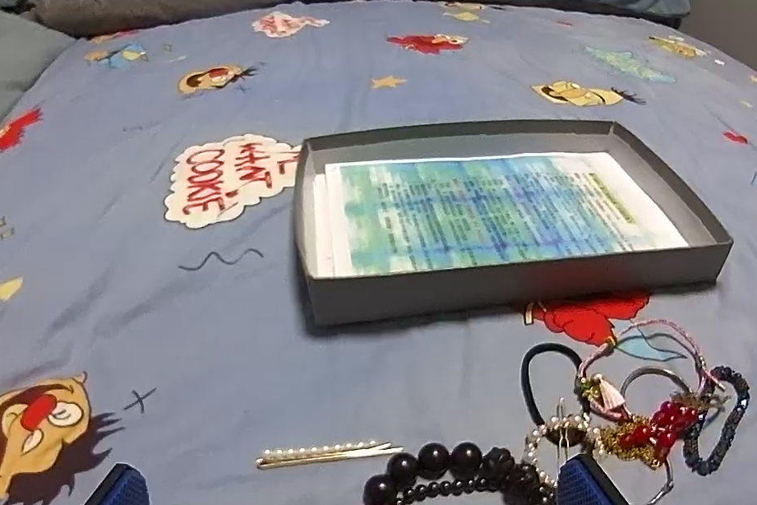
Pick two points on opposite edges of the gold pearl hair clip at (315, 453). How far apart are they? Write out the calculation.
Real span ≈ 6.6 cm
Edges: (257, 460), (393, 445)
Apparent span = √((393 - 257)² + (460 - 445)²) = 137 px
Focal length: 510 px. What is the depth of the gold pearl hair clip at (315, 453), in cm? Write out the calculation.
Distance from the camera = focal length × real span / apparent span = 510 × 6.6 / 137 = 24.6 cm
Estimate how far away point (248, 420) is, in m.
0.253
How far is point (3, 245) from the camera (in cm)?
37.2
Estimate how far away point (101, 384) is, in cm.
27.2
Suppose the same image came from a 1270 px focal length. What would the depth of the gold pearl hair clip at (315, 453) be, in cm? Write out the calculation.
Distance from the camera = focal length × real span / apparent span = 1270 × 6.6 / 137 = 61.2 cm
